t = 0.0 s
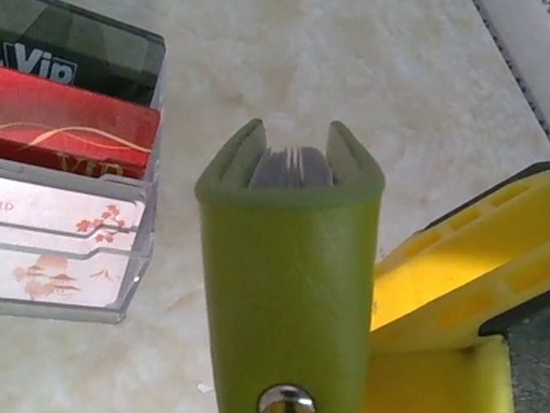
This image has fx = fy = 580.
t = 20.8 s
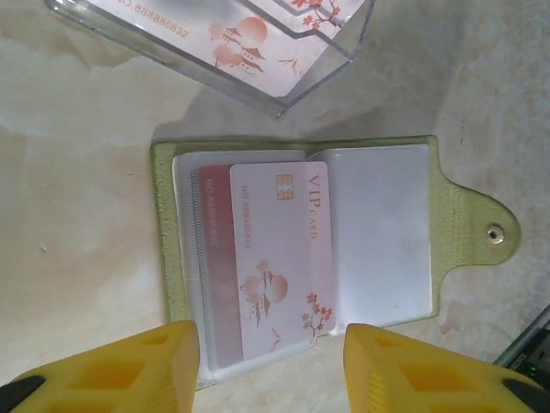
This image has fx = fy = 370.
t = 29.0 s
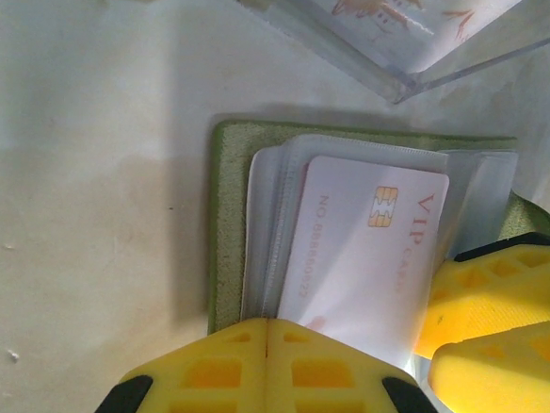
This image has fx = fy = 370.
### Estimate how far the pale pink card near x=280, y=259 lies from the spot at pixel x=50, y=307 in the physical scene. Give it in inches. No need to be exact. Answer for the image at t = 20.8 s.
about 4 inches

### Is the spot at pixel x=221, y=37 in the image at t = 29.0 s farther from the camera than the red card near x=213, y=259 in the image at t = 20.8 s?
no

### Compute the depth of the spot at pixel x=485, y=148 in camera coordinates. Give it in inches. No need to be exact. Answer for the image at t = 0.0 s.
about 21 inches

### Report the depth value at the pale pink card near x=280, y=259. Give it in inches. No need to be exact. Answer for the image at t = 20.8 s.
about 7 inches

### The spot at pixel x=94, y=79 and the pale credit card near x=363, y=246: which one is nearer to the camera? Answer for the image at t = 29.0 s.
the spot at pixel x=94, y=79

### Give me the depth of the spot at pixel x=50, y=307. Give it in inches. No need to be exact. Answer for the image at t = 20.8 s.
about 5 inches

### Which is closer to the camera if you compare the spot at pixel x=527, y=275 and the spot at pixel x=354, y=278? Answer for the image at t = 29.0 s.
the spot at pixel x=354, y=278

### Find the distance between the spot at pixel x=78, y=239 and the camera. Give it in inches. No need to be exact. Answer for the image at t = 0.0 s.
about 10 inches

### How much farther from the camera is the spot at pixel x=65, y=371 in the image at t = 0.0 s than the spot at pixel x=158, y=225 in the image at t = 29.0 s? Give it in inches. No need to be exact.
7 inches

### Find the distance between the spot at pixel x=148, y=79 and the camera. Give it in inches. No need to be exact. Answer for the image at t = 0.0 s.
about 11 inches

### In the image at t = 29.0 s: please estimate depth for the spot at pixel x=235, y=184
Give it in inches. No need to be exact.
about 3 inches

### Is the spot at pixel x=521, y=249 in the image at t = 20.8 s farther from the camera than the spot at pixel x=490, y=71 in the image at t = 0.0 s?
no

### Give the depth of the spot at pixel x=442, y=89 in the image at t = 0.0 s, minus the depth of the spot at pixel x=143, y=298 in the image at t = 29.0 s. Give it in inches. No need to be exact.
18 inches

